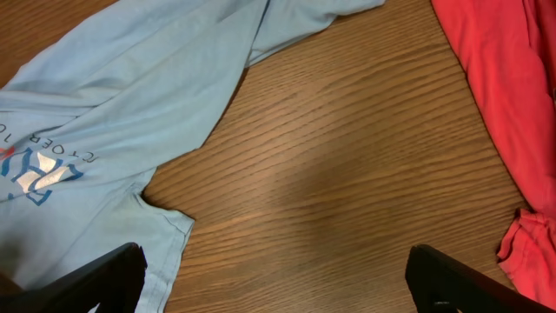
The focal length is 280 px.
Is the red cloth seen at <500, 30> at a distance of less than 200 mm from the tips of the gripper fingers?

No

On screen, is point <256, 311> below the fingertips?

Yes

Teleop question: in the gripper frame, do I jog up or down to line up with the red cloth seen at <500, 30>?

Up

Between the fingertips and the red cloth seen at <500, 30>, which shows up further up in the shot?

The red cloth seen at <500, 30>

